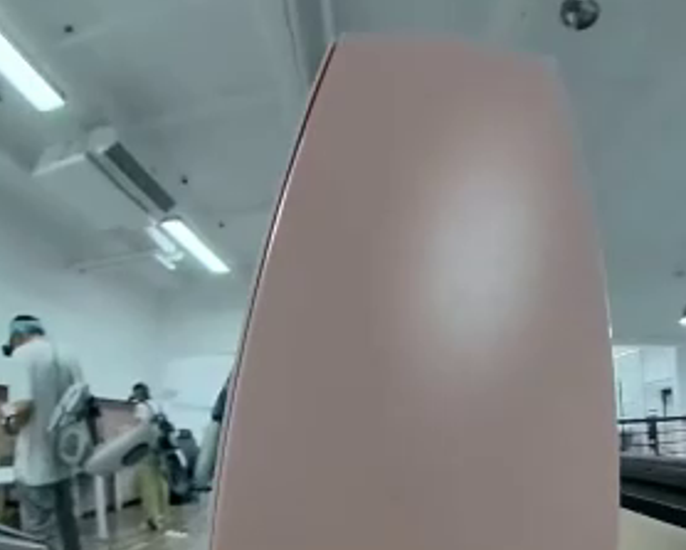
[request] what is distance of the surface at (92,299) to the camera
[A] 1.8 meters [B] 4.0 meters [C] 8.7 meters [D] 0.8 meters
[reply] B
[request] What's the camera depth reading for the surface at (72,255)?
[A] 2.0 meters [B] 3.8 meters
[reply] B
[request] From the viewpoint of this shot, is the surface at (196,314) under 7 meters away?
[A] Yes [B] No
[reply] A
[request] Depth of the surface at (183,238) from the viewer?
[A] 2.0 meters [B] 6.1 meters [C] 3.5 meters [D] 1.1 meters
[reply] C
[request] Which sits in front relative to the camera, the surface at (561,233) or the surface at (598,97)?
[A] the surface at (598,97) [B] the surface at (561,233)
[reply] B
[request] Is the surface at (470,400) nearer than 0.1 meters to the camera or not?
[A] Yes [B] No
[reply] A
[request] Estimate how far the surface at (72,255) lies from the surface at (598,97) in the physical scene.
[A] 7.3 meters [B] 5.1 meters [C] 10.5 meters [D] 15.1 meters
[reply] B
